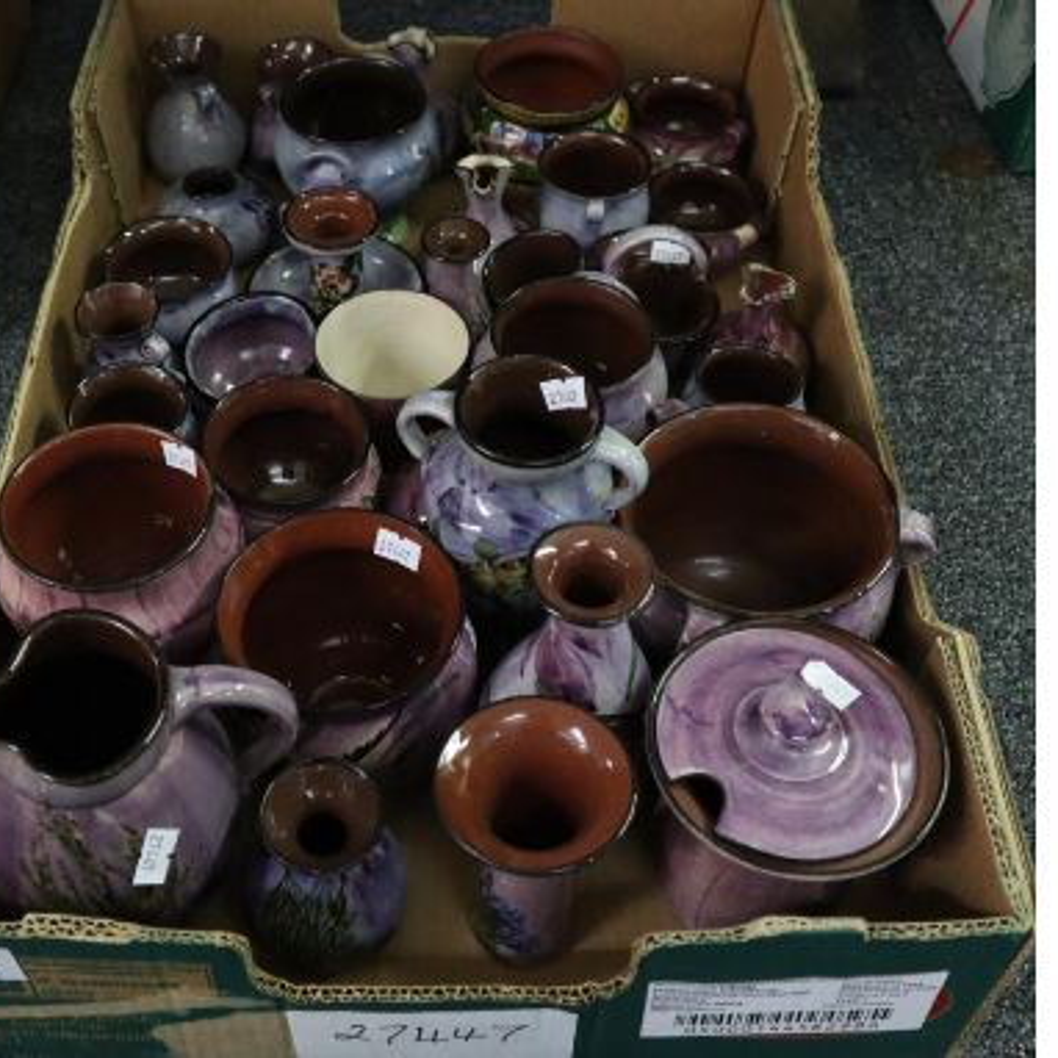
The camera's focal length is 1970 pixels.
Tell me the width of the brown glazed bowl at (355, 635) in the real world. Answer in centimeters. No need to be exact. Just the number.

11

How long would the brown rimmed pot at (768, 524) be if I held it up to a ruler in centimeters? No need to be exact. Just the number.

13

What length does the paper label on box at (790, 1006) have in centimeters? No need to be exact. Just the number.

11

